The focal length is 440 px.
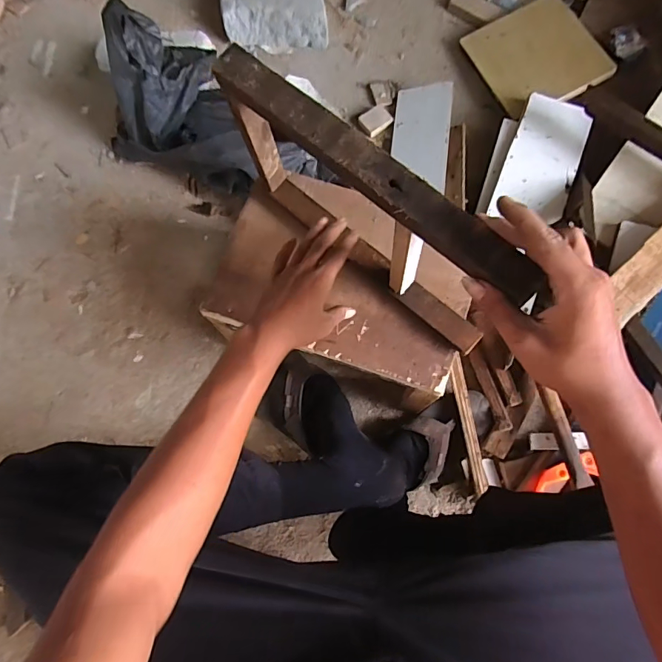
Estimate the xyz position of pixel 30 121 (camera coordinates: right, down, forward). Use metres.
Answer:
(-0.611, -0.419, 0.934)

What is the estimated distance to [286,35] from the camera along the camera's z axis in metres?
0.942

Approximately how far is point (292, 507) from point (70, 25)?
1.105 meters

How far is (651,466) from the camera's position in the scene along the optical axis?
288 millimetres

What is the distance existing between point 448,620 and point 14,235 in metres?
0.948

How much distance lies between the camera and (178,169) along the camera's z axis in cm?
86.8

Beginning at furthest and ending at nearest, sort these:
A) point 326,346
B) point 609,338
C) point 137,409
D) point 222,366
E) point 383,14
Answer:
point 383,14 → point 137,409 → point 326,346 → point 222,366 → point 609,338

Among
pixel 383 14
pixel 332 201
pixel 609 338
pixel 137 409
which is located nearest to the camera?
pixel 609 338

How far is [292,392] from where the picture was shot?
0.692 m

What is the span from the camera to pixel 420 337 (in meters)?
0.543

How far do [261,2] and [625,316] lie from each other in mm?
876

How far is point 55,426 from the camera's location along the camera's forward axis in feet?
2.386

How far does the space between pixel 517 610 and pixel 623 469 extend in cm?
21.4

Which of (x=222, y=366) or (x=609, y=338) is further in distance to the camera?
(x=222, y=366)

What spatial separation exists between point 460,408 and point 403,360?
0.658 ft

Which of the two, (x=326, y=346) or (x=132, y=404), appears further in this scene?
(x=132, y=404)

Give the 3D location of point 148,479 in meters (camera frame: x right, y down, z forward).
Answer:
(-0.139, 0.114, 0.324)

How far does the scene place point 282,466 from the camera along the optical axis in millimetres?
571

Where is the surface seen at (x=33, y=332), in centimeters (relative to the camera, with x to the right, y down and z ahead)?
(-53.2, 0.6, 78.6)

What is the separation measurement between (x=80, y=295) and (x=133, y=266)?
10.7cm

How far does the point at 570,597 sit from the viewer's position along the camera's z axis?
41.0 centimetres

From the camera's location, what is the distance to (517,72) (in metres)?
0.873

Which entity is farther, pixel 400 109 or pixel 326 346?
pixel 400 109
